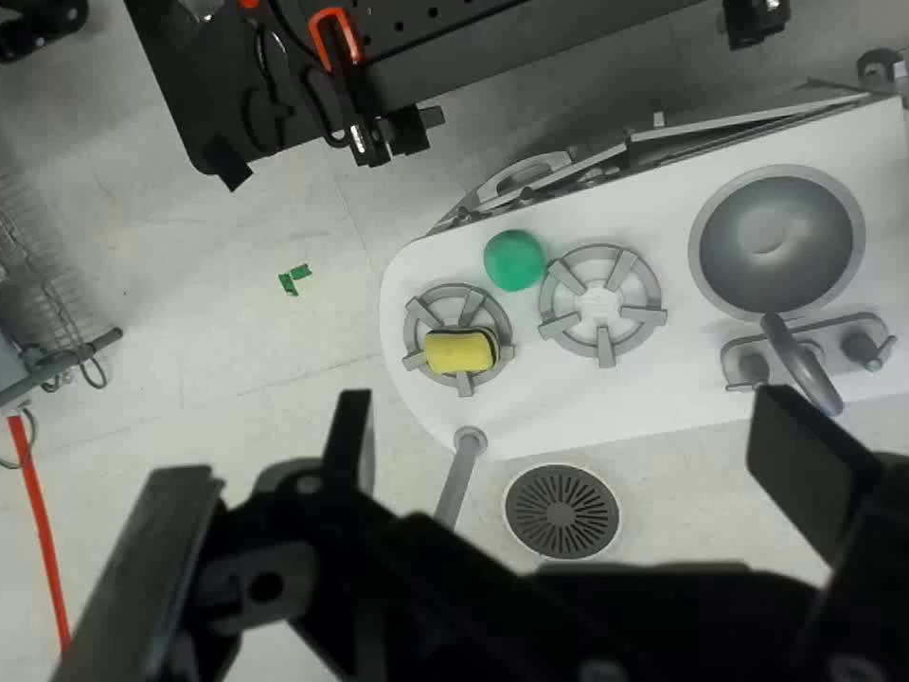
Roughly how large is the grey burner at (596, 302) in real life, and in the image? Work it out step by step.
True span: about 13.5 cm
Endpoints: (552, 339), (646, 263)
Span in pixels = sqrt((646 - 552)^2 + (339 - 263)^2) = 121 px
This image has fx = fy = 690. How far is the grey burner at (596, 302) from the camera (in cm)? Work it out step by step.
Distance = focal length * true span / span in pixels = 690 * 13.5 / 121 = 77.0 cm
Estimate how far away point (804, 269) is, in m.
0.720
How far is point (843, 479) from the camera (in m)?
0.121
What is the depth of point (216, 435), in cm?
163.9
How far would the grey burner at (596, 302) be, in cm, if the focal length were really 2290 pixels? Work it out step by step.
Distance = focal length * true span / span in pixels = 2290 * 13.5 / 121 = 255.5 cm
